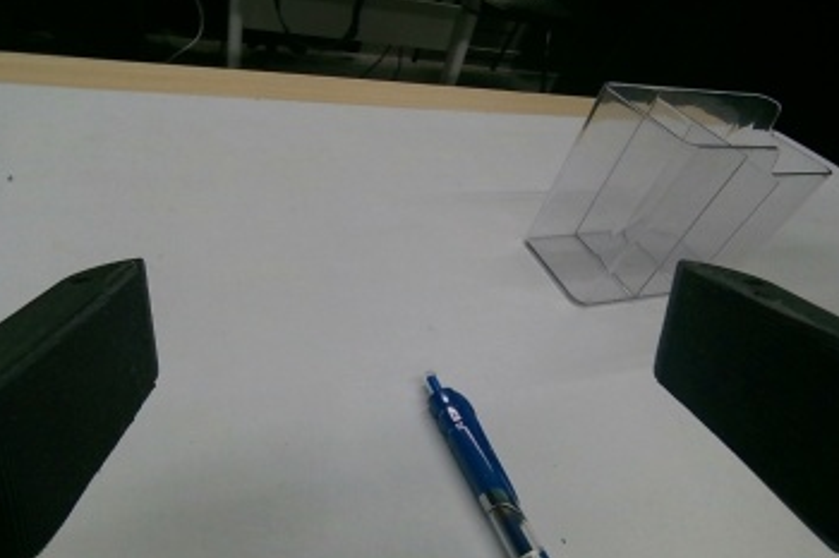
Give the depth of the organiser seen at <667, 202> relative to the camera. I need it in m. 0.243 m
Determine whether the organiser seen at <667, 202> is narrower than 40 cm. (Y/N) Y
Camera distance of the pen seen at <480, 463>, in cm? 19.4 cm
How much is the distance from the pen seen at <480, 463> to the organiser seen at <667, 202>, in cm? 15.2 cm
